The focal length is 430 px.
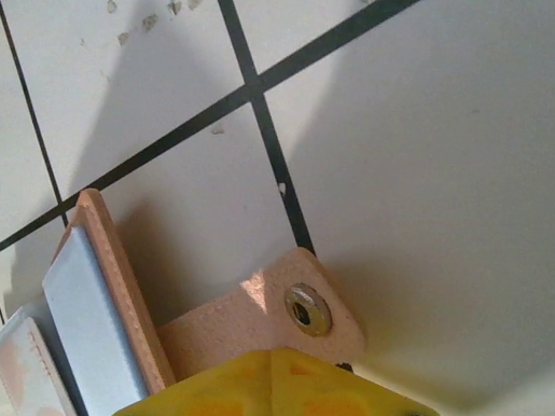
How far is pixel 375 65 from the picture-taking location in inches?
2.95

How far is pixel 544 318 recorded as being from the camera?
0.066m

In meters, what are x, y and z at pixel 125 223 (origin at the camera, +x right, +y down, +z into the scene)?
(-0.047, 0.005, 0.129)

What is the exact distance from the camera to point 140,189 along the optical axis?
0.399 feet

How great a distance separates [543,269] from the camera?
65 millimetres

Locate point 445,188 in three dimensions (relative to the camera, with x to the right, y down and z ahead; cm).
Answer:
(2.8, -0.3, 7.1)

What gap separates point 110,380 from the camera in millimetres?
114

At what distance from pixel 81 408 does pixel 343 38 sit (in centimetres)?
14.4

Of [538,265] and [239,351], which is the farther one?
[239,351]

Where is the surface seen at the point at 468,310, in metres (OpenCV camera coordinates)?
(0.032, 0.017, 0.072)

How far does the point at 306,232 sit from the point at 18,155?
0.451 ft

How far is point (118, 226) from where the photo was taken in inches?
5.20

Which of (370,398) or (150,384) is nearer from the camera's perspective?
(370,398)

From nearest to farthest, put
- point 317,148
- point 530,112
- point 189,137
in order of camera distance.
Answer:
point 530,112, point 317,148, point 189,137

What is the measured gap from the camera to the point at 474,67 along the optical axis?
66mm

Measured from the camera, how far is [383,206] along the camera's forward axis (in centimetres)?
7.8

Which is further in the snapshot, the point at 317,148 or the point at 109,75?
the point at 109,75

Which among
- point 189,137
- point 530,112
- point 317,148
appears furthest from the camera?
point 189,137

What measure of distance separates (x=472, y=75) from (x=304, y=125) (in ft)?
0.103

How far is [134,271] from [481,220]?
0.101 metres

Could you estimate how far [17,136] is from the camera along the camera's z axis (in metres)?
0.164

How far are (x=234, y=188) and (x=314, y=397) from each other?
0.162ft

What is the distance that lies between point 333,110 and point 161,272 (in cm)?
7.1
